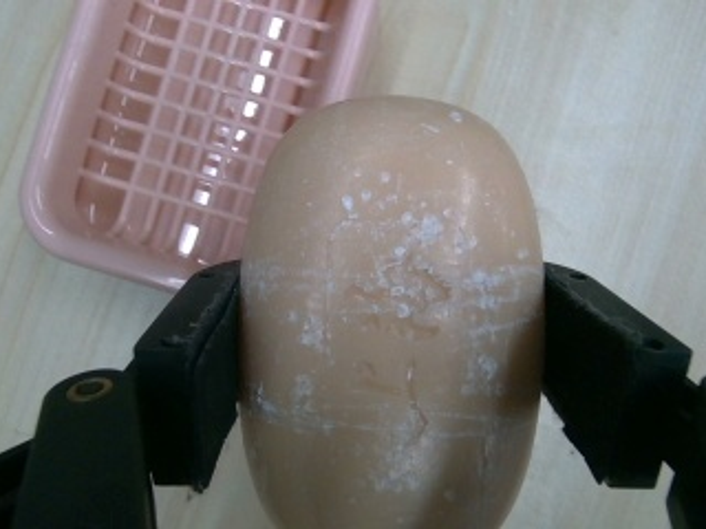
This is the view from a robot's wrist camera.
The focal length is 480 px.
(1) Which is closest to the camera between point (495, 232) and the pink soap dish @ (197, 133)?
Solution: point (495, 232)
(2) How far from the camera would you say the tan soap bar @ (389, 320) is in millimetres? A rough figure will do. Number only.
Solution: 76
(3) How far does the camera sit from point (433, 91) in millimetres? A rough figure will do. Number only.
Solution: 172
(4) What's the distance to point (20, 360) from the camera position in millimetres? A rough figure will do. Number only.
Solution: 166
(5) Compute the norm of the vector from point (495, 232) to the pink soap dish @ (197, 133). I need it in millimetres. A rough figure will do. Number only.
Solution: 114
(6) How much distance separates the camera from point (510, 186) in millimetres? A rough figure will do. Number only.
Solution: 84
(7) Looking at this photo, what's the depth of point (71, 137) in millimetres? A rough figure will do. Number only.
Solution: 142
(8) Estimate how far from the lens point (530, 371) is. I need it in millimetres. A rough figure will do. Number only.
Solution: 84
